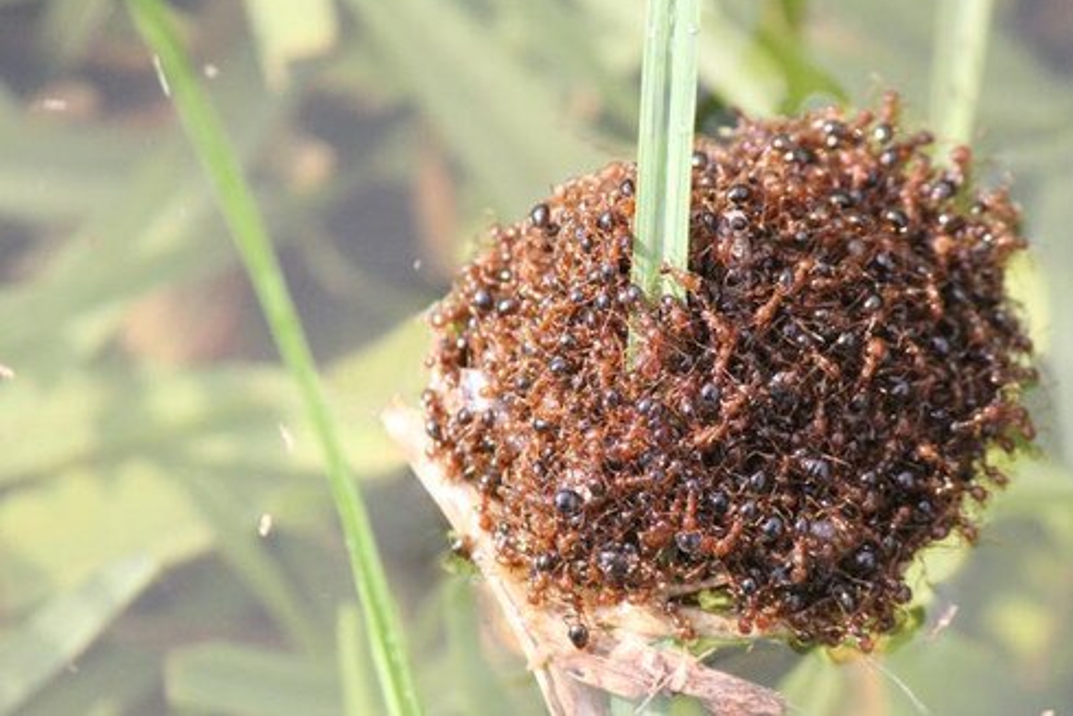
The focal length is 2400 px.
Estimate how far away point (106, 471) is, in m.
0.312
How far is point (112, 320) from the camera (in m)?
0.320
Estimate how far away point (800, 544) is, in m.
0.230
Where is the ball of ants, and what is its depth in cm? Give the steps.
Location: (743, 382)
Edges: (450, 474), (1006, 298)
Size in pixels = √((1006 - 450)² + (474 - 298)²) = 583 px
True size ≈ 5.7 cm
Distance from the camera = focal length × true size / size in pixels = 2400 × 5.7 / 583 = 23.5 cm
